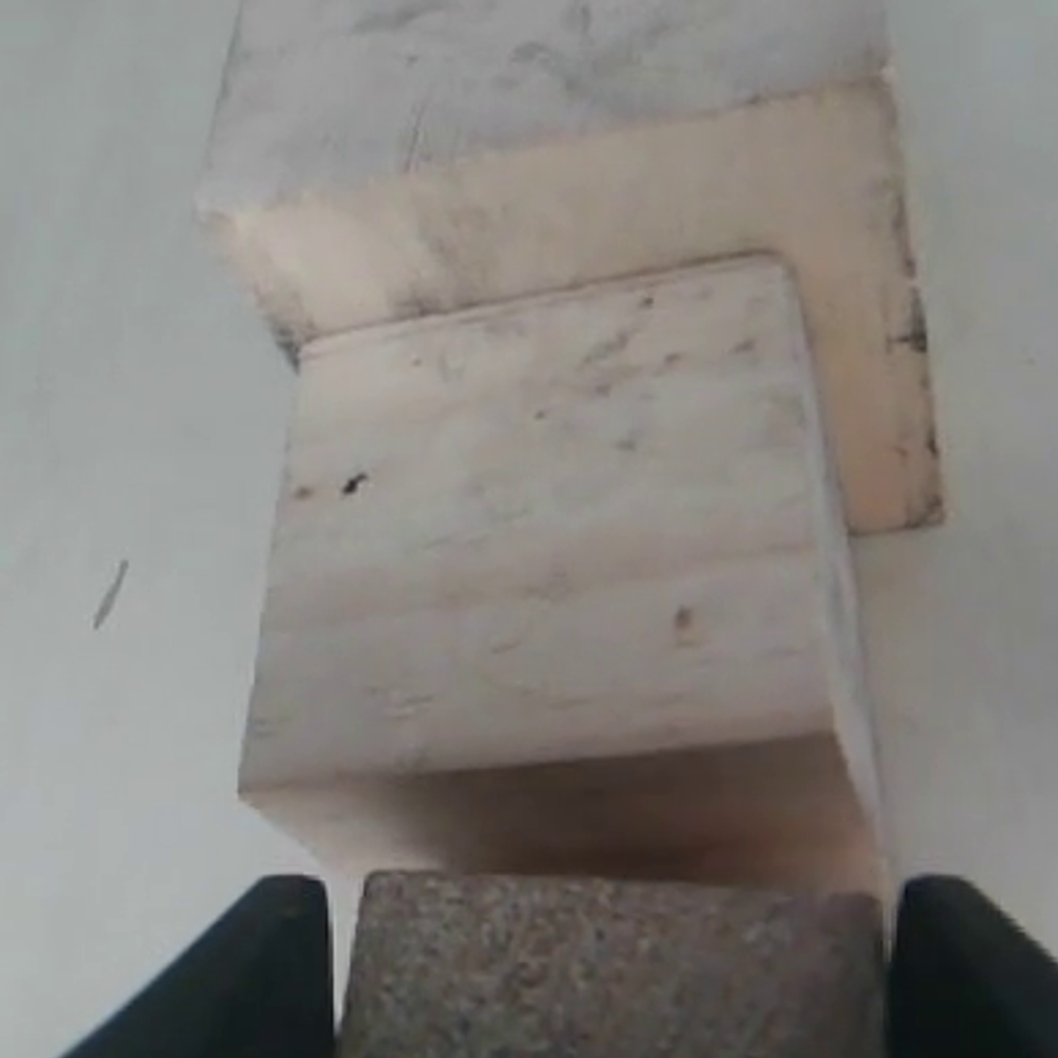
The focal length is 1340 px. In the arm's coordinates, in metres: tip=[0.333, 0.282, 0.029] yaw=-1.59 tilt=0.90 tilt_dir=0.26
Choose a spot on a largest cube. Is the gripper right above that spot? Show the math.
Largest cube: at (559, 110)
Going straight down, the gripper lands at: (623, 982)
Gap right in the image ≈ 0.001 m
Gap up in the image ≈ 0.080 m
Image right, in the arm's axes = (cos(yaw), sin(yaw)) = (cos(-1.59), sin(-1.59)) = (-0.019, -1.000)
Image up, in the arm's axes = (-sin(yaw), cos(yaw)) = (1.000, -0.019)
Move = gap right × image right + gap up × image up = 0.001 × (-0.019, -1.000) + 0.080 × (1.000, -0.019) = (0.080, -0.003) m
Goal = tip + move = (0.333, 0.282) + (0.080, -0.003) = (0.413, 0.279) m
Distance to move = √(0.080² + (-0.003)²) = 0.080 m
Lined up (within 0.02 m)? 0.080 ≥ 0.02, so no
